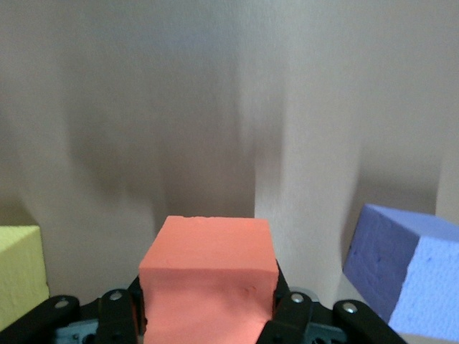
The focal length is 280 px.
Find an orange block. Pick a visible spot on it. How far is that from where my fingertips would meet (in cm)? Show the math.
Where the fingertips would meet: at (214, 280), depth ≈ 16.4 cm
Orange block: at (209, 272), depth ≈ 11.8 cm
Ahead = object depth - fingertip depth = 11.8 - 16.4 = -4.6 cm
Right of the fingertips ≈ 0.1 cm
Down from the fingertips ≈ -2.1 cm
Distance = √(ahead² + right² + down²) = √((-4.6)² + 0.1² + (-2.1)²) = 5.1 cm
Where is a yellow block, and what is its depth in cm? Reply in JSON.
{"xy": [23, 275], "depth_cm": 18.4}
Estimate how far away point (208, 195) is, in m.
0.199
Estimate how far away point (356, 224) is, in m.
0.208
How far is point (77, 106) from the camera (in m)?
0.183
